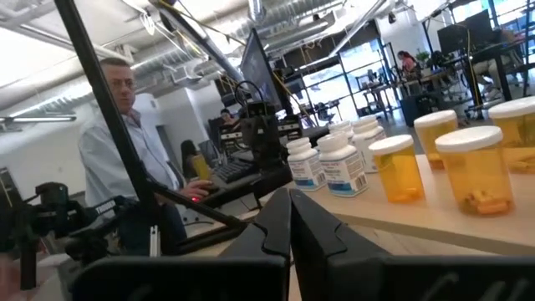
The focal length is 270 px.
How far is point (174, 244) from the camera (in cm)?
79.3
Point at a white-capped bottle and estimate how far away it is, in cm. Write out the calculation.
Pixel: (303, 158)
Edge pixels: (298, 140), (312, 190)
Size in the image = √((312 - 298)² + (190 - 140)²) = 52 px
Actual size ≈ 8.3 cm
Depth = focal length × actual size / size in the image = 270 × 8.3 / 52 = 43.1 cm
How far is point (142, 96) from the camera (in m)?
4.285
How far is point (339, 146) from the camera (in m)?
0.360
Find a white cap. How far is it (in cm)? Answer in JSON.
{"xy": [469, 139], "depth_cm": 21.0}
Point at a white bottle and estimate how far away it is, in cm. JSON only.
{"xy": [340, 160], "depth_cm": 35.5}
